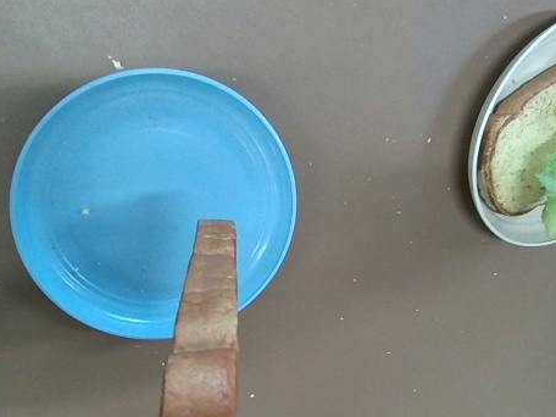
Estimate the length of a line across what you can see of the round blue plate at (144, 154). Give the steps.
True span ≈ 19.3 cm
Opposite edges: (20, 254), (283, 147)
Span in the image = sqrt((283 - 20)^2 + (254 - 147)^2) = 284 px
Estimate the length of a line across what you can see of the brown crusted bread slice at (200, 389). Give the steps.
True span ≈ 1.9 cm
Opposite edges: (164, 387), (235, 392)
Span in the image = sqrt((235 - 164)^2 + (392 - 387)^2) = 71 px
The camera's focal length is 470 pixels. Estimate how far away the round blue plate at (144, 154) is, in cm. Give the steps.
Distance from the camera = focal length * true span / span in the image = 470 * 19.3 / 284 = 31.9 cm
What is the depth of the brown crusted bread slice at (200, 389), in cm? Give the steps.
Distance from the camera = focal length * true span / span in the image = 470 * 1.9 / 71 = 12.6 cm
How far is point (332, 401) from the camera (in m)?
0.492
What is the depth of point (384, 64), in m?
0.349
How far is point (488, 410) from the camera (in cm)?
56.9
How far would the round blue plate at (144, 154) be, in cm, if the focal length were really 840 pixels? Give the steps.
Distance from the camera = focal length * true span / span in the image = 840 * 19.3 / 284 = 57.1 cm
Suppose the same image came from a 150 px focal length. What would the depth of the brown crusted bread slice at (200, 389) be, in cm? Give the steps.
Distance from the camera = focal length * true span / span in the image = 150 * 1.9 / 71 = 4.0 cm
